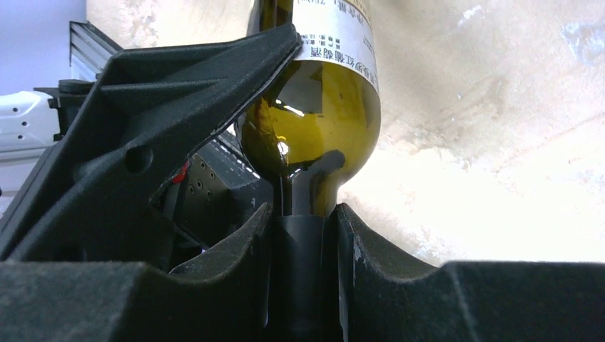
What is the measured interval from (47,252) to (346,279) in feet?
0.294

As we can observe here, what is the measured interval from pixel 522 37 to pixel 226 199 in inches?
9.82

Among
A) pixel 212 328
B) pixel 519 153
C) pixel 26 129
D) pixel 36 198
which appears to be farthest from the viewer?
pixel 26 129

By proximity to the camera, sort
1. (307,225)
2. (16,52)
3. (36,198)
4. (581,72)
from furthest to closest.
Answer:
(16,52) → (581,72) → (307,225) → (36,198)

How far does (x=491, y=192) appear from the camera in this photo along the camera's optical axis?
267mm

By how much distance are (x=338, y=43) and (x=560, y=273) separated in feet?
0.386

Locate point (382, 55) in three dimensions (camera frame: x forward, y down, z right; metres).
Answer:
(0.296, -0.116, 0.071)

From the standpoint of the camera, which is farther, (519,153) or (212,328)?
(519,153)

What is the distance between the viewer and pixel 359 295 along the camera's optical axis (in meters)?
0.086

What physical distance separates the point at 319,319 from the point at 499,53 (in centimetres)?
24.7

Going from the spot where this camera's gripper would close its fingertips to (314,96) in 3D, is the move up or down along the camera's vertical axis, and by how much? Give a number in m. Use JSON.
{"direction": "up", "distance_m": 0.047}

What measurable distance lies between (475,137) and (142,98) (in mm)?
254

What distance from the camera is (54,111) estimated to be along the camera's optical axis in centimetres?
41.0

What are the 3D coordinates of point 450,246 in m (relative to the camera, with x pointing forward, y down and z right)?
(0.298, 0.068, 0.137)

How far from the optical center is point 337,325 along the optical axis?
0.375 ft

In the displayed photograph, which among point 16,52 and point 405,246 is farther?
point 16,52

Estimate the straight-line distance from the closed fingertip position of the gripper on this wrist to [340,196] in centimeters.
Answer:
21.3

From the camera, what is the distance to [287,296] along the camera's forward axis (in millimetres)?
112

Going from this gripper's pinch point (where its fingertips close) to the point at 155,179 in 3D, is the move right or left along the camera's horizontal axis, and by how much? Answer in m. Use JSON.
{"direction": "left", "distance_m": 0.049}

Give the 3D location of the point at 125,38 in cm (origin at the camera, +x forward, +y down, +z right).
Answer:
(55.2, -24.9, -32.9)

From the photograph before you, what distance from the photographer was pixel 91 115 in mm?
109

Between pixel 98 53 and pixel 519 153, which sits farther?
pixel 98 53

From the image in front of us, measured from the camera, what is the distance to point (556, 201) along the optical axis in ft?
0.791

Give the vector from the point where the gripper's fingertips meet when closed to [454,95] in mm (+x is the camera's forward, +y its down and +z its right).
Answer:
(118, -86, 129)

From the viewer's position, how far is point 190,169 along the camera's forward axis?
176 millimetres

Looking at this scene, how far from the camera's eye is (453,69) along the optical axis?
264mm

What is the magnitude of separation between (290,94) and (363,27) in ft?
0.168
